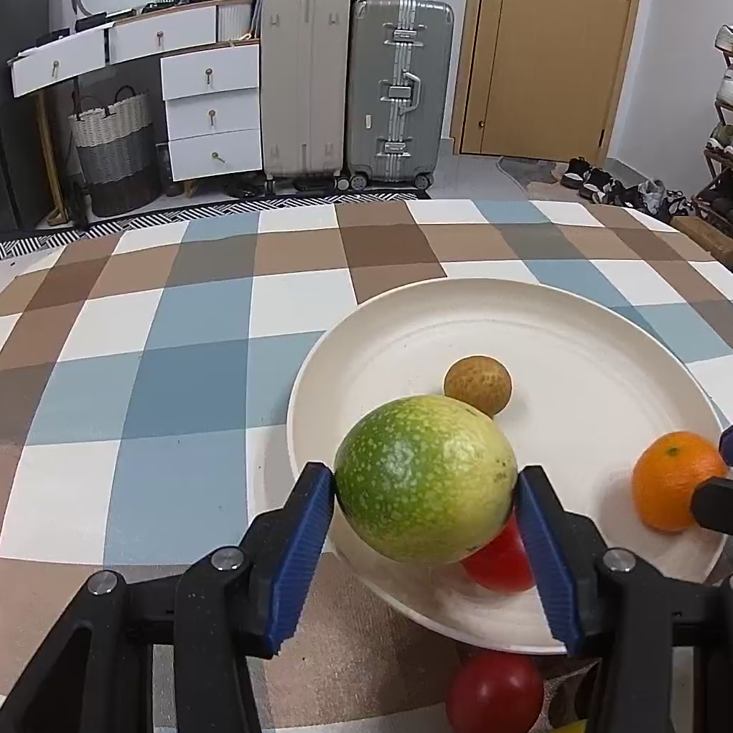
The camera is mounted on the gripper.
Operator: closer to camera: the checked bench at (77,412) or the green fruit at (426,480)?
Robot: The green fruit.
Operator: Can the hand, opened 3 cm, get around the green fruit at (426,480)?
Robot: No.
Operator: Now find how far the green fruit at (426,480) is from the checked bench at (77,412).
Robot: 23.1 cm.
